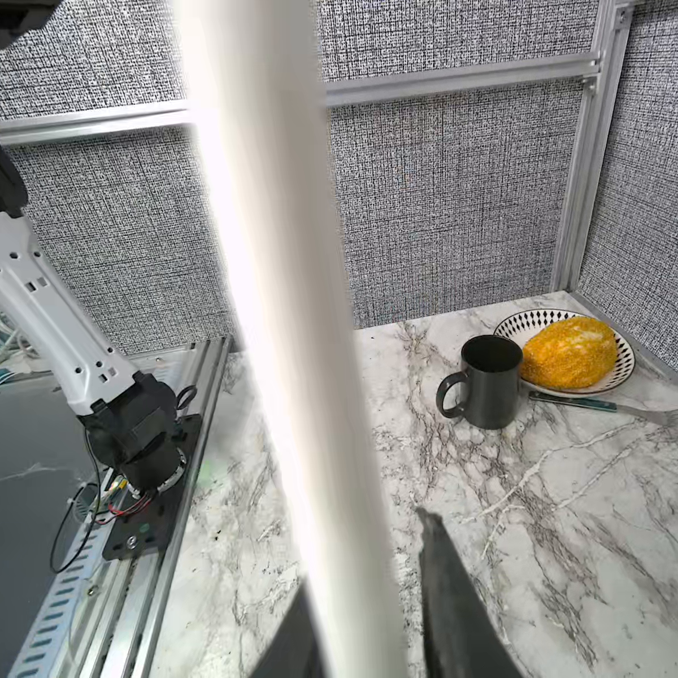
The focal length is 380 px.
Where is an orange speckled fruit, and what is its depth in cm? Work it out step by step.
Pixel: (570, 354)
Edges: (568, 318), (568, 389)
Apparent size = 389 − 318 = 71 px
Physical size ≈ 10.2 cm
Distance from the camera = focal length × physical size ÷ apparent size = 380 × 10.2 ÷ 71 = 54.6 cm
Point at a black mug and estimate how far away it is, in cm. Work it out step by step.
Pixel: (487, 375)
Edges: (469, 422), (498, 336)
Apparent size = √((498 − 469)² + (422 − 336)²) = 91 px
Physical size ≈ 12.1 cm
Distance from the camera = focal length × physical size ÷ apparent size = 380 × 12.1 ÷ 91 = 50.5 cm
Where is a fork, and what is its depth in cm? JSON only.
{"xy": [672, 417], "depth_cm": 52.3}
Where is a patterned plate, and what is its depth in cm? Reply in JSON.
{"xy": [525, 323], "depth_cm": 69.0}
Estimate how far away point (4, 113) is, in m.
0.550
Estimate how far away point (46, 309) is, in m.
0.372
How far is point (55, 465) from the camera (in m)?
0.542
